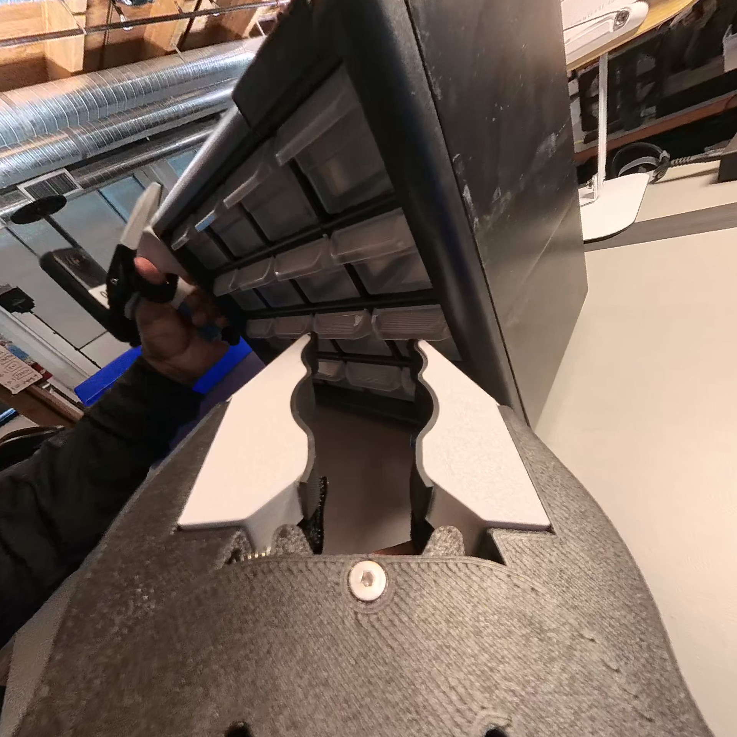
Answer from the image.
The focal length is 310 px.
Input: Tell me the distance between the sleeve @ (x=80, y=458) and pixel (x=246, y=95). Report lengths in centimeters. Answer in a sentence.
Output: The actual distance between the sleeve @ (x=80, y=458) and pixel (x=246, y=95) is close to 39.1 centimetres.
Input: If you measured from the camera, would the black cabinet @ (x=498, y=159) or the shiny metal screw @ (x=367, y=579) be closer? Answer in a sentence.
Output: Comparing the black cabinet @ (x=498, y=159) with the shiny metal screw @ (x=367, y=579), the nearer to the camera is the shiny metal screw.
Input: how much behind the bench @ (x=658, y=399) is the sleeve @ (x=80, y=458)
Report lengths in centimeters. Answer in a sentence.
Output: Relative to the camera, the sleeve @ (x=80, y=458) is deeper than the bench @ (x=658, y=399) by 15.4 centimetres.
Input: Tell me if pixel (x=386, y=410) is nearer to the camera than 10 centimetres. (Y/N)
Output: N
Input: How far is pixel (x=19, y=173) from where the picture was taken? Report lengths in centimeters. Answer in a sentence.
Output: From the viewpoint of this photo, pixel (x=19, y=173) is 370.2 centimetres away.
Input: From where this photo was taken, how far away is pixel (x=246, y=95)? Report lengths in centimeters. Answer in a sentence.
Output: The camera sees pixel (x=246, y=95) at a depth of 11.3 centimetres.
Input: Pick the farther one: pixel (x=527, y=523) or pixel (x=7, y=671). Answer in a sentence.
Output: In this photo, of pixel (x=527, y=523) and pixel (x=7, y=671), the more distant one is pixel (x=7, y=671).
